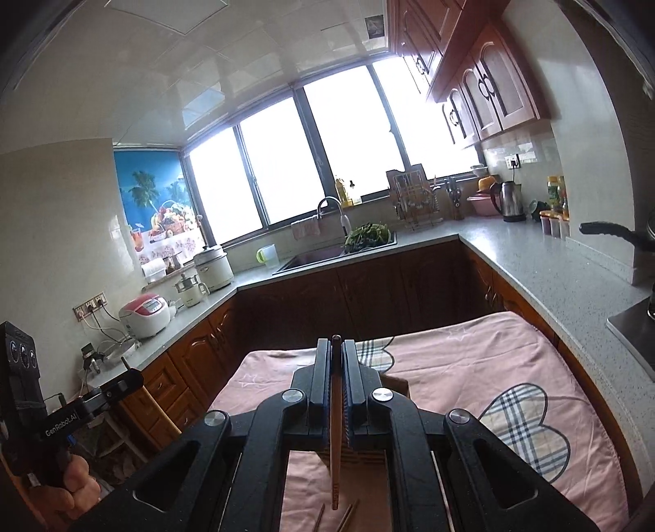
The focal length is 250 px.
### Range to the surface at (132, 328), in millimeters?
The camera is 1066mm from the surface at (132, 328).

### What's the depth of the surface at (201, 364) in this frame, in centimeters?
About 119.4cm from the camera.

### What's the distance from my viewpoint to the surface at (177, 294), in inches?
Looks like 61.6in.

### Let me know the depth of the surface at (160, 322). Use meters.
1.155m, roughly.

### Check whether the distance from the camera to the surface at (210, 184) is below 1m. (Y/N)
N

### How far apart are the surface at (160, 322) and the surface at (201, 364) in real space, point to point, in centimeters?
Estimated: 33.3cm.

